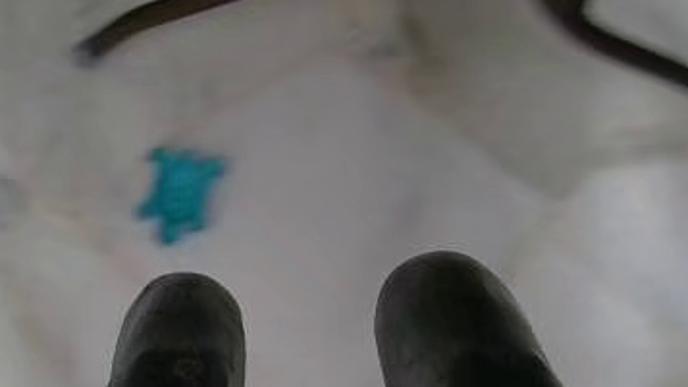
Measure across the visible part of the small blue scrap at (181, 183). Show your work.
Actual size ≈ 9.2 cm
Opposite edges: (168, 242), (190, 149)
Apparent size = sqrt((190 - 168)^2 + (242 - 149)^2) = 96 px
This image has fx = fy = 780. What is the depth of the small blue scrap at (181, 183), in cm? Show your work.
Depth = focal length * actual size / apparent size = 780 * 9.2 / 96 = 74.7 cm
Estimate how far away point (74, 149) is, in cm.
75.4
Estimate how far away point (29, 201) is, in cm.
74.2
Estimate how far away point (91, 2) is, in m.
0.802
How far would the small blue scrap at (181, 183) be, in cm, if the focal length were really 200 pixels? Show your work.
Depth = focal length * actual size / apparent size = 200 * 9.2 / 96 = 19.2 cm
